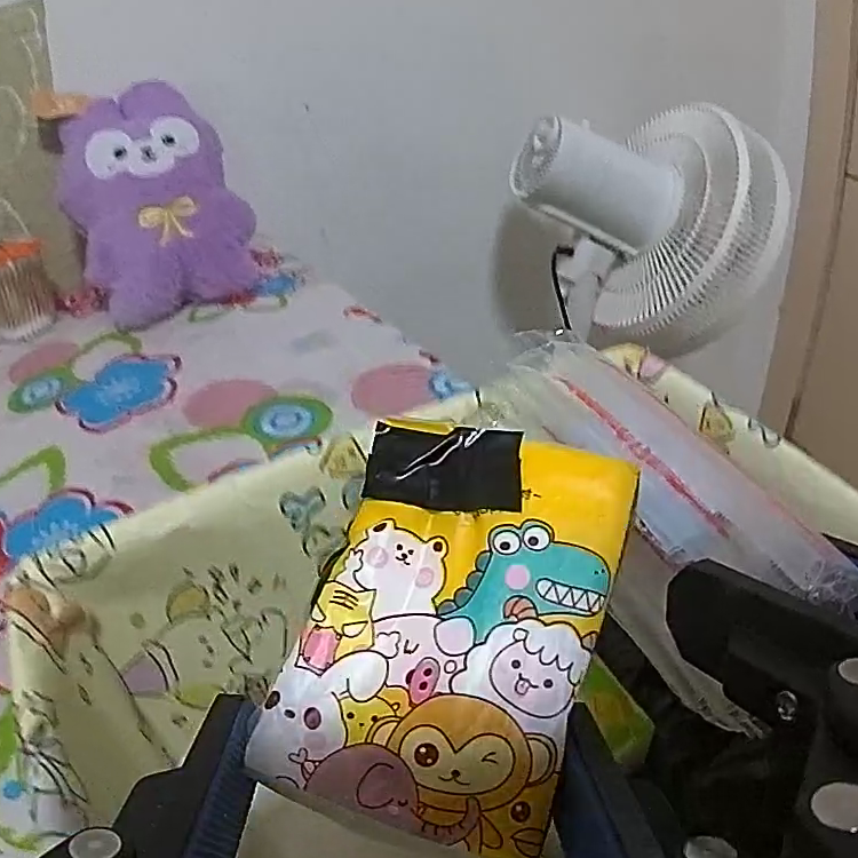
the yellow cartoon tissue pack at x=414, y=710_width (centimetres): 4.7
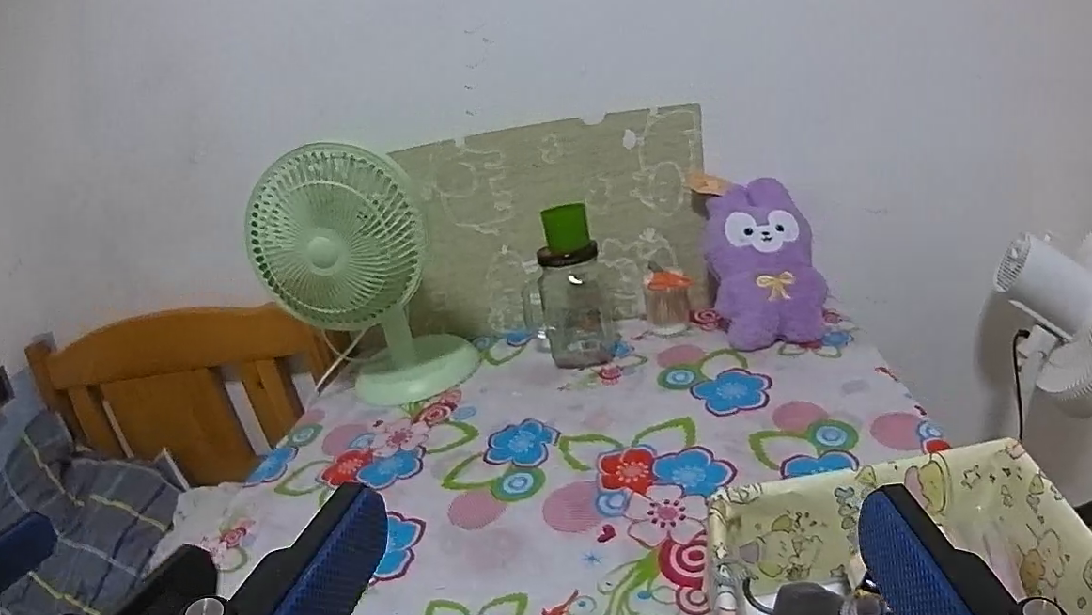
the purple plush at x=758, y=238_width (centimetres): 12.2
